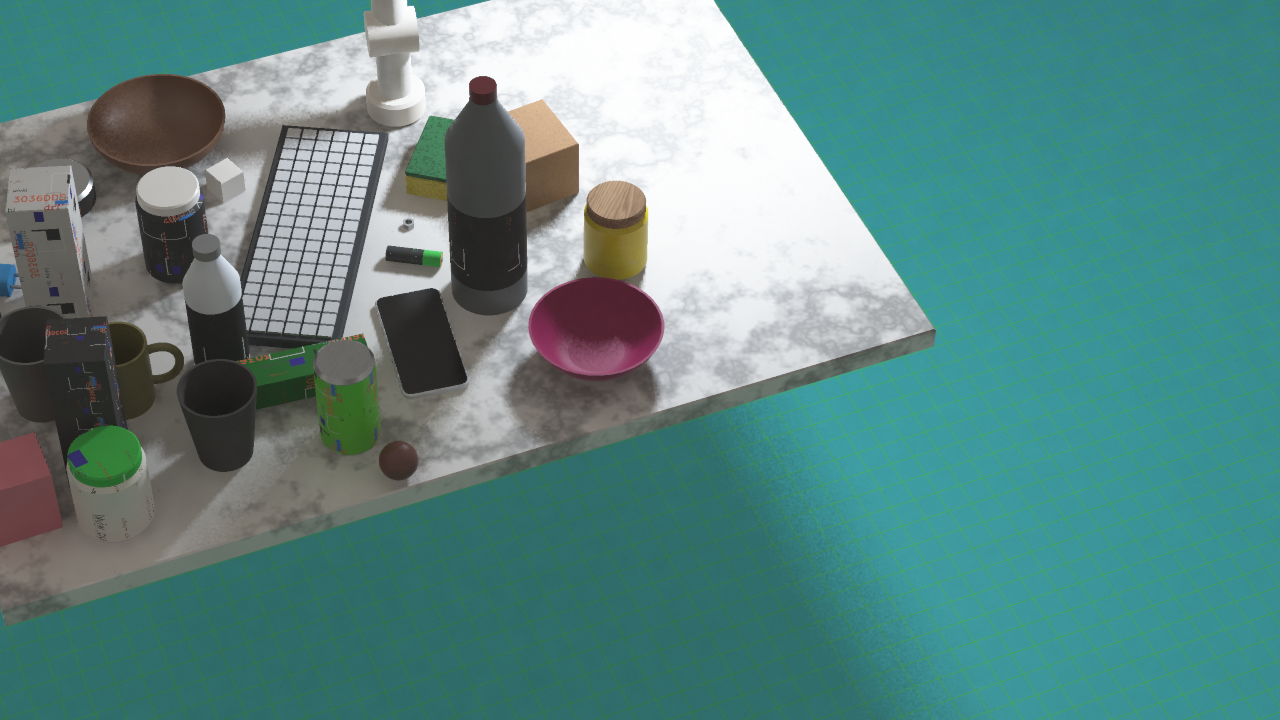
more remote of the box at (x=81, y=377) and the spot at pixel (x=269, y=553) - The spot at pixel (x=269, y=553)
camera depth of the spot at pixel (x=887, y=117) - 4.6 meters
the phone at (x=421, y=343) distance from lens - 3.1 meters
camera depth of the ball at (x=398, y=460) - 2.9 meters
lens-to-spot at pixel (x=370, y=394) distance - 2.9 meters
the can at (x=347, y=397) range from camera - 2.9 meters
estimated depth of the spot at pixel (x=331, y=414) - 2.9 meters
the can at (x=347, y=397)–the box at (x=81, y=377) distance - 0.3 meters
